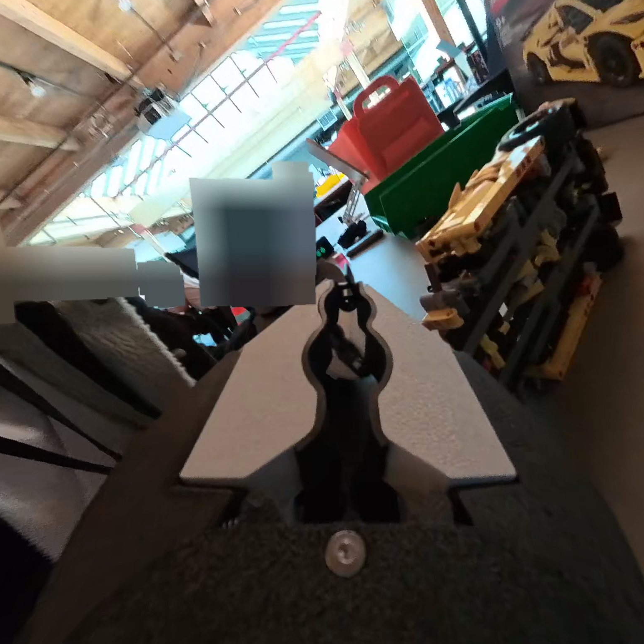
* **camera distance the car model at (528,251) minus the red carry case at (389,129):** -88.7cm
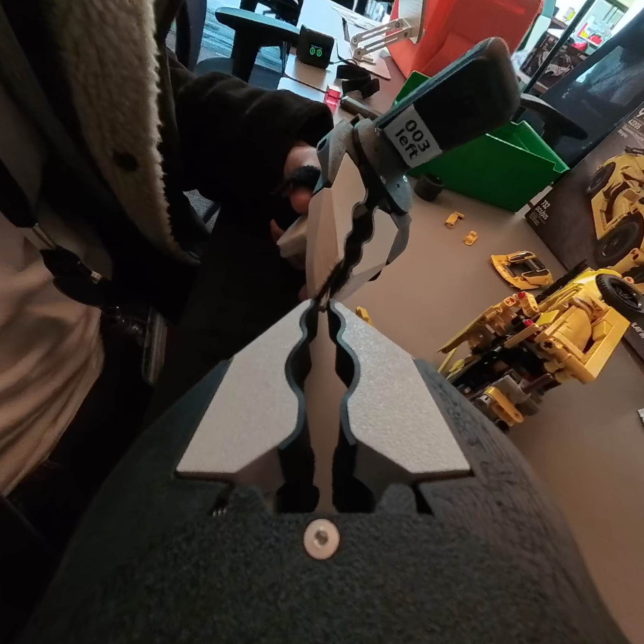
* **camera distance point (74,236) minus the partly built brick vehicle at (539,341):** 6.7cm
